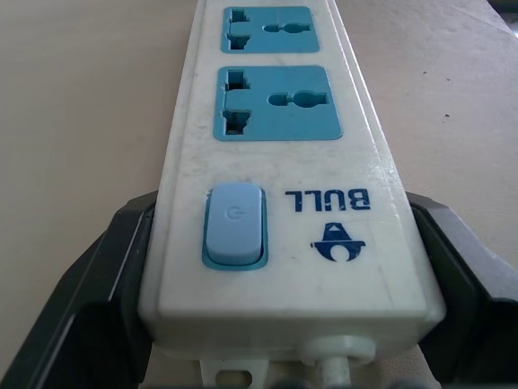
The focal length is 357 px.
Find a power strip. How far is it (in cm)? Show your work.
Position in the image: (283, 129)
Edge pixels: (155, 213), (379, 131)
Apparent span = √((379 − 155)² + (213 − 131)²) = 239 px
True span ≈ 5.8 cm
Distance = focal length × true span ÷ apparent span = 357 × 5.8 ÷ 239 = 8.7 cm
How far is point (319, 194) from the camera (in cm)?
7.7
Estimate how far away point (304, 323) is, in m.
0.06
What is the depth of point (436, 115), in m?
0.14
